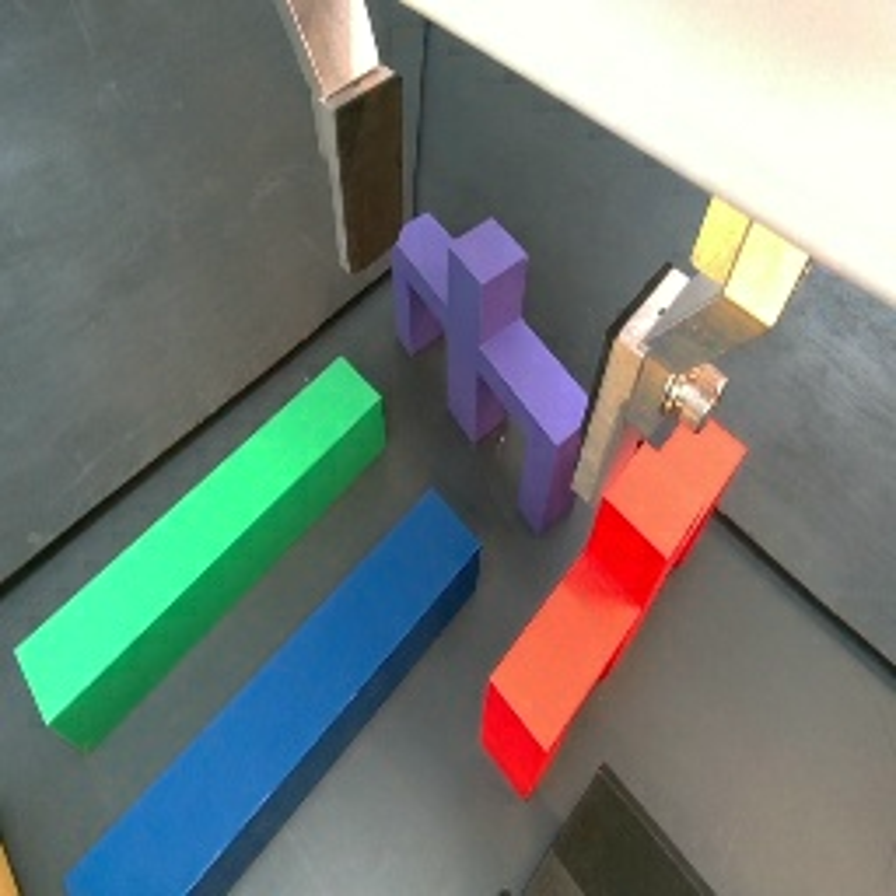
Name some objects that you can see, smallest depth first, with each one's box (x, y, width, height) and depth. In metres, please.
- red block: [483, 424, 263, 374], 0.213 m
- blue rectangular block: [66, 494, 414, 402], 0.226 m
- green rectangular block: [18, 360, 367, 389], 0.256 m
- purple block: [392, 214, 196, 318], 0.285 m

